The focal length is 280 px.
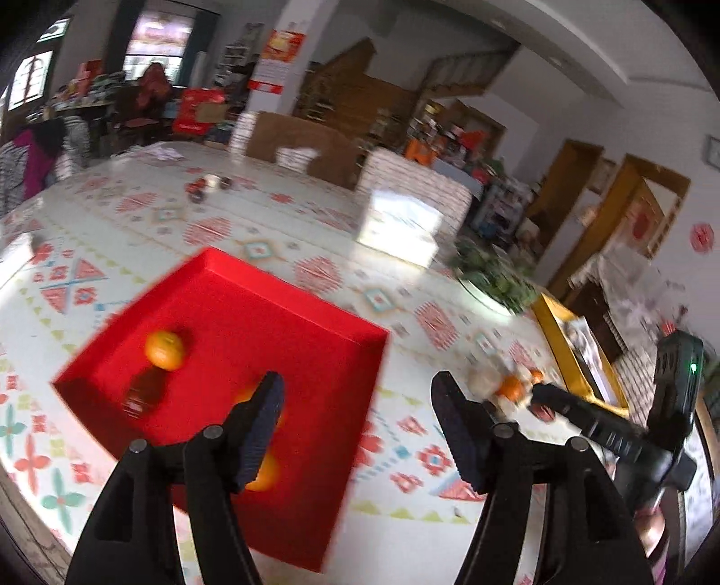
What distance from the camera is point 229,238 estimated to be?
1.196 ft

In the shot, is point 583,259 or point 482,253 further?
point 583,259

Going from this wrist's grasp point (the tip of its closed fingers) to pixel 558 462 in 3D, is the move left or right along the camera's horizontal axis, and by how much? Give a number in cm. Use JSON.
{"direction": "right", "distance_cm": 6.2}

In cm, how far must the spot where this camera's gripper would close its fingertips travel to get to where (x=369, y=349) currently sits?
16.8

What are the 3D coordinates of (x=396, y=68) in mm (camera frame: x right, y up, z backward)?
(620, 3848, -3291)

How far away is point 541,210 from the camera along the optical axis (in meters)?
3.060

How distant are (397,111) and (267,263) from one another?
3939mm

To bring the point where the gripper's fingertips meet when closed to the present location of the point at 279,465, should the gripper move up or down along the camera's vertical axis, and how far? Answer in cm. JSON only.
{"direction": "down", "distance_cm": 8.6}

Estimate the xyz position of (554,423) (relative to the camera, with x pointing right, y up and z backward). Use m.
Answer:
(0.298, -0.183, -0.314)

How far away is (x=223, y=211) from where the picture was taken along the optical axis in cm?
41.4

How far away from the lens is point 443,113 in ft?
8.565

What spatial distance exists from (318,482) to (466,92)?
5073mm

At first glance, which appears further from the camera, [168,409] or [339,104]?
[339,104]

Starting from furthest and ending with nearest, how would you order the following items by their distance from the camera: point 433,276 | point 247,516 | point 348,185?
point 348,185 → point 433,276 → point 247,516

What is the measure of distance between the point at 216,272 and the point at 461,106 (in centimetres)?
480.4

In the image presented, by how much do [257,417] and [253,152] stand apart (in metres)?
0.994

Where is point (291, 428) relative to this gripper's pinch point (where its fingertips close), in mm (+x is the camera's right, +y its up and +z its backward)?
(-54, -66, -72)

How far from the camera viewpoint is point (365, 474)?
19.6 cm

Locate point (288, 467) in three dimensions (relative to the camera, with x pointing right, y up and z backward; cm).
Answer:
(-5.3, -12.3, -17.7)

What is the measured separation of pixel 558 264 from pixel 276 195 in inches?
119.07

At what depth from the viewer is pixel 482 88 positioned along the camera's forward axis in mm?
3168

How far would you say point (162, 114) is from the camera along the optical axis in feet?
6.869

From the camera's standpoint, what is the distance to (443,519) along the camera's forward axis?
177 millimetres

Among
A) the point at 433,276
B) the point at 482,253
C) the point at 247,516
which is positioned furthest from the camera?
the point at 482,253

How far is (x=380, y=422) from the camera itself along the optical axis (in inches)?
9.46

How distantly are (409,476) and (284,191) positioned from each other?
0.565 metres

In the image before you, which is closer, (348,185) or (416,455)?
(416,455)
